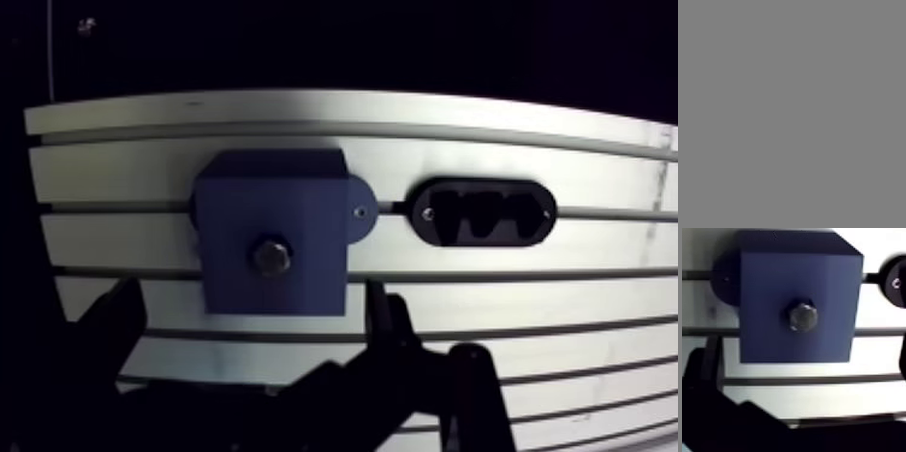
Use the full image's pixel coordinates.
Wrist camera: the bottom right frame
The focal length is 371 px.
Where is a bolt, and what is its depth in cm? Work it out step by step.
Location: (802, 317)
Endpoints: (788, 315), (817, 319)
Size in pixels = sqrt((817 - 788)^2 + (319 - 315)^2) = 29 px
Real size: about 1.8 cm
Depth = focal length * real size / size in pixels = 371 * 1.8 / 29 = 23.0 cm
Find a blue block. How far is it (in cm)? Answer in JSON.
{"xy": [797, 297], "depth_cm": 22.3}
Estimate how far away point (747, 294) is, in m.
0.221
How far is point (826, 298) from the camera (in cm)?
22.4
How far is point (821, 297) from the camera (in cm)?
22.4
